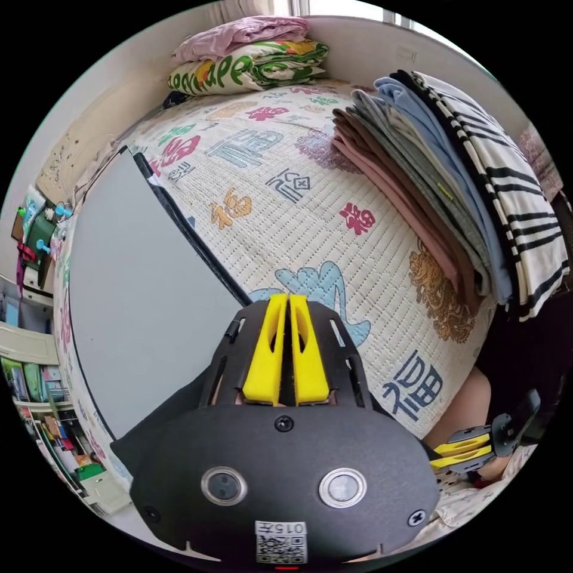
| depth order pixel (379, 165) vs pixel (402, 399) - farther | pixel (379, 165) |
| pixel (365, 179) camera range | 9 in |
| far object pixel (381, 164) vs pixel (412, 401) | pixel (381, 164) |
| depth to pixel (354, 311) | 8 in |
| pixel (145, 357) z-depth | 7 in |
| spatial distance pixel (145, 357) to pixel (402, 399) | 14 in |
| point-to-point distance pixel (381, 164)–pixel (354, 311) | 10 in |
